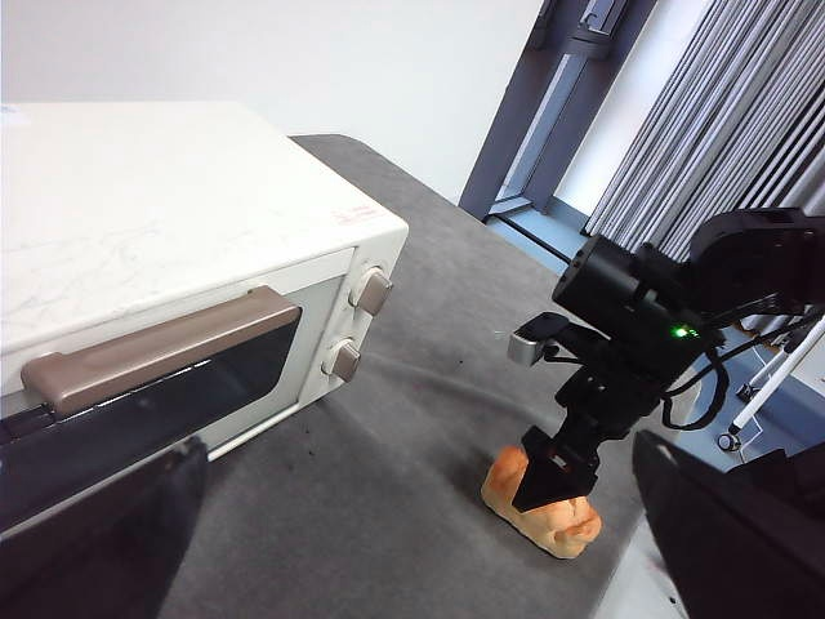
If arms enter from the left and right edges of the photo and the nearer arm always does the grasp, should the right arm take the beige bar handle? No.
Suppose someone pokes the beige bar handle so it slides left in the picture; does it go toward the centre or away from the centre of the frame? Away from the centre.
